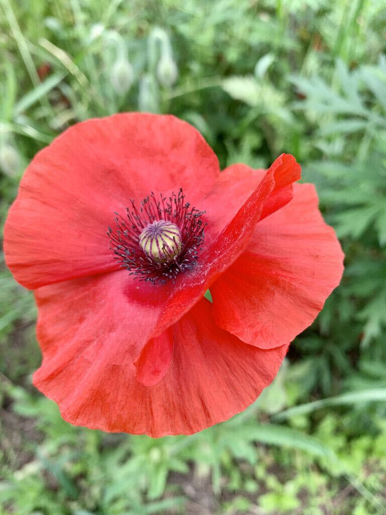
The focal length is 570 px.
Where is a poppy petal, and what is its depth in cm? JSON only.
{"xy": [111, 366], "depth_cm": 11.9}
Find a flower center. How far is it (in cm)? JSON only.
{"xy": [157, 237], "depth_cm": 12.6}
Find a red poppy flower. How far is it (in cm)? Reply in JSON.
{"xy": [164, 273], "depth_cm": 13.3}
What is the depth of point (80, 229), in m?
0.134
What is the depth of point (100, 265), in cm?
13.4
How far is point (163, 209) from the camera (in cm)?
13.7
